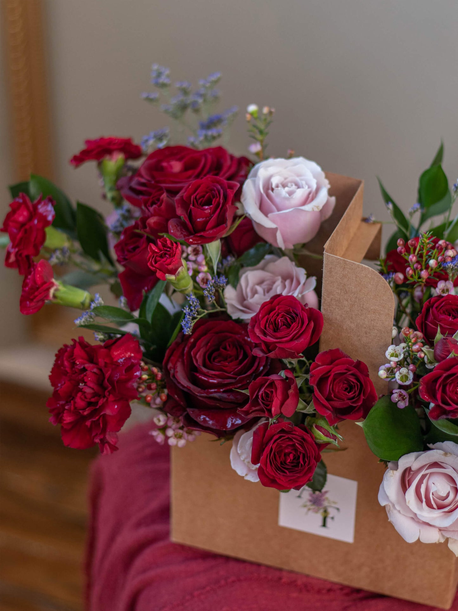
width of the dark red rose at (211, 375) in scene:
7 cm
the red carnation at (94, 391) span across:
6 cm
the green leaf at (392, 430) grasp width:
3 cm
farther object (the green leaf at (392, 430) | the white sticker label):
The white sticker label
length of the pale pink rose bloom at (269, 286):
6 cm
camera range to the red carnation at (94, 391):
47 cm
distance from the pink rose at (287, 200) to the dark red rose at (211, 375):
11 cm
